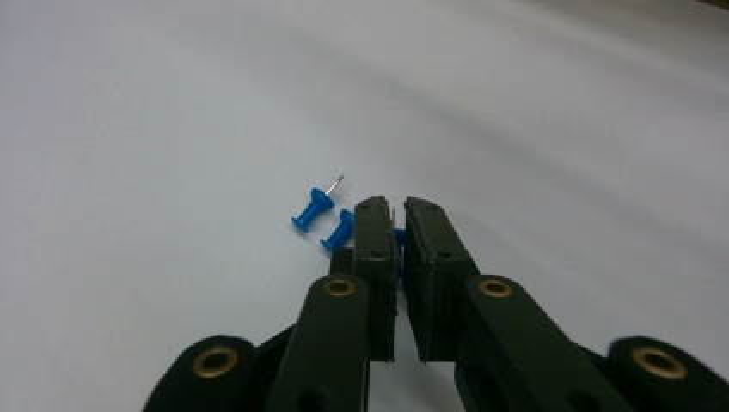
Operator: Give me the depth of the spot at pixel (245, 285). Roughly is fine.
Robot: Roughly 11 cm.
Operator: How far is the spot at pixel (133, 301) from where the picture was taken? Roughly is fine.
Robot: Depth: 11 cm.
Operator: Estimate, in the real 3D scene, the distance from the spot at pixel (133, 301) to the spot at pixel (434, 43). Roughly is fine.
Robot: Around 15 cm, point to point.
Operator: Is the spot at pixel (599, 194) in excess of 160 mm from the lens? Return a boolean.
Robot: false
